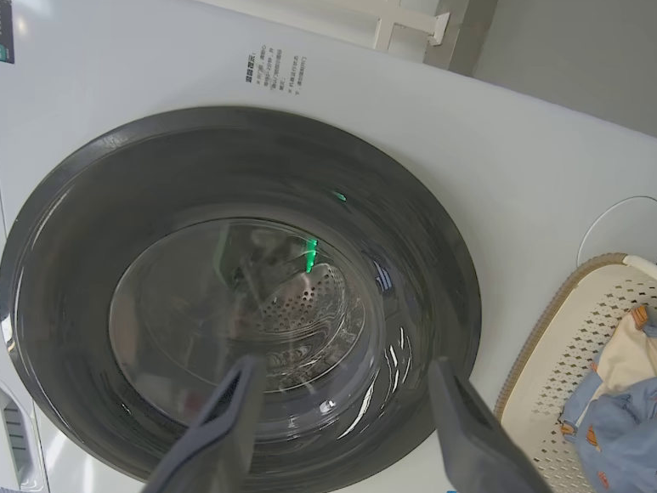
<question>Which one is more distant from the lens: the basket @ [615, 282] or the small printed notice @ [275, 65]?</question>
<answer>The basket</answer>
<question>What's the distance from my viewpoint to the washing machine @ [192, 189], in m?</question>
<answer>About 0.350 m</answer>
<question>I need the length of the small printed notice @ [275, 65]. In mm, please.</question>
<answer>About 47 mm</answer>
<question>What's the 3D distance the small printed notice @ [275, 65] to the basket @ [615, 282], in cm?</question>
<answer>About 38.8 cm</answer>
